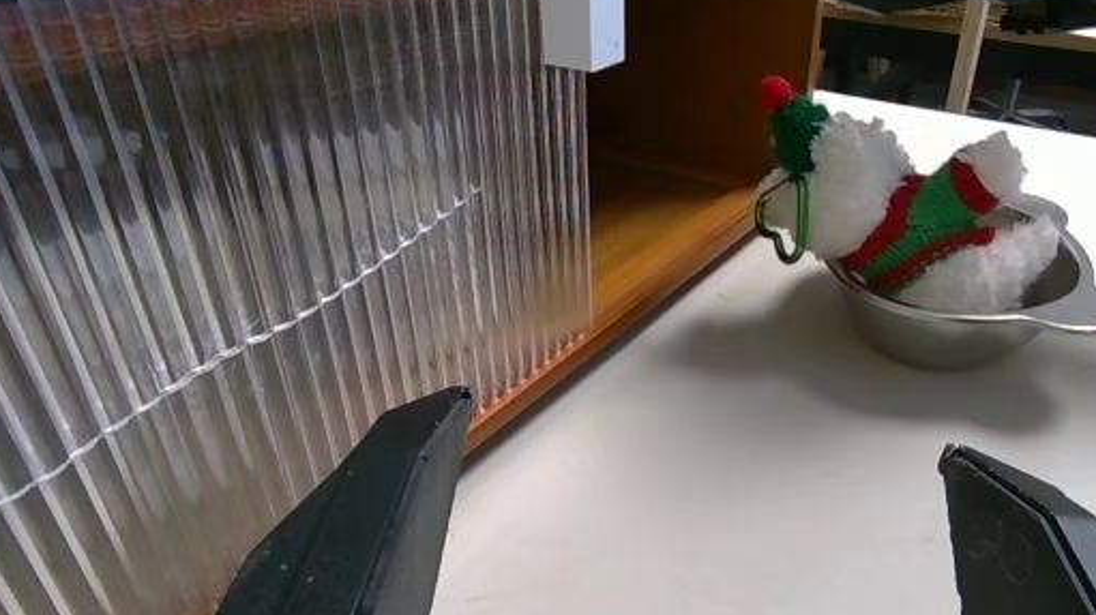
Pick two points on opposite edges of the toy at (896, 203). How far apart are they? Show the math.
Actual size: about 12.5 cm
Edges: (773, 173), (1056, 242)
Size in pixels = sqrt((1056 - 773)^2 + (242 - 173)^2) = 291 px
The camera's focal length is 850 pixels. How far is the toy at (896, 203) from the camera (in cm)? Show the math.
Distance = focal length * actual size / size in pixels = 850 * 12.5 / 291 = 36.5 cm
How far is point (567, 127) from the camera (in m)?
0.294
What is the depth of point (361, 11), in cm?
21.3
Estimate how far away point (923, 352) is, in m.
0.364
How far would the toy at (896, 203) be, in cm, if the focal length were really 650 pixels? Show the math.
Distance = focal length * actual size / size in pixels = 650 * 12.5 / 291 = 27.9 cm
